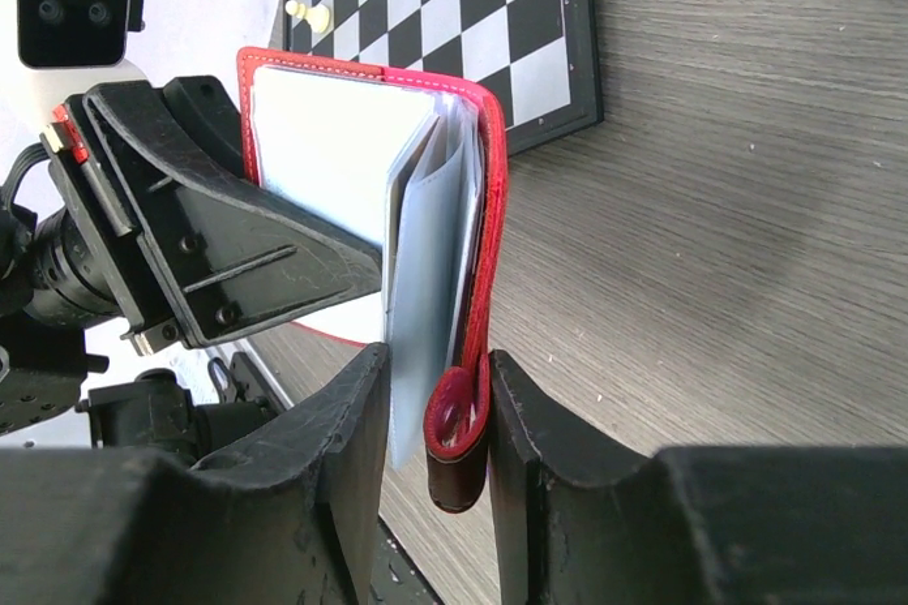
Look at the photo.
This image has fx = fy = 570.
Going 0.1 m along the direction the fingers point: short of the chessboard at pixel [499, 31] still? (yes/no) -> Yes.
Estimate the distance between the camera and the wallet. A rough figure will do. -> 0.13 m.
How far left/right must the TCP travel to sit in line with the chessboard? A rough figure will do. -> Right by 0.03 m.
